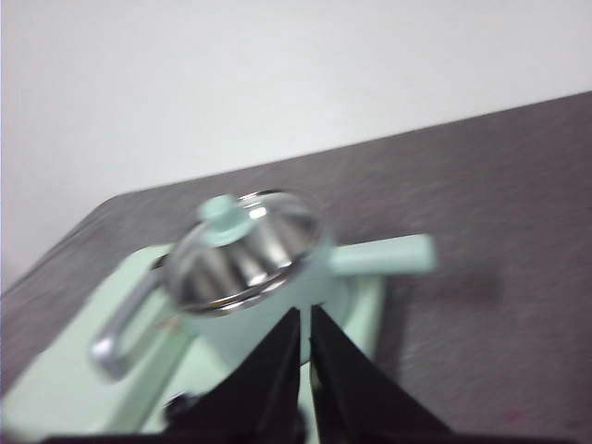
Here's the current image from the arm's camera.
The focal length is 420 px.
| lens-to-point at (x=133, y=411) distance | 36.5 cm |
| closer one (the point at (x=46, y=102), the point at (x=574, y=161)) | the point at (x=574, y=161) |
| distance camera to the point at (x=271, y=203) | 41.4 cm |
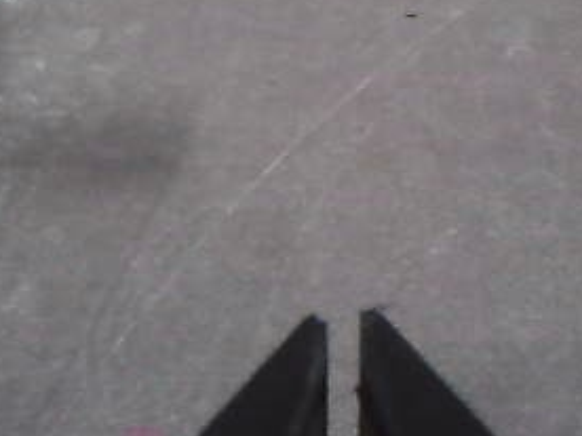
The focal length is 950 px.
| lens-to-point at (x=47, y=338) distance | 28.8 cm |
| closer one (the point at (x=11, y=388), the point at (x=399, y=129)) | the point at (x=11, y=388) |
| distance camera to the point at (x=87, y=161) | 35.5 cm |
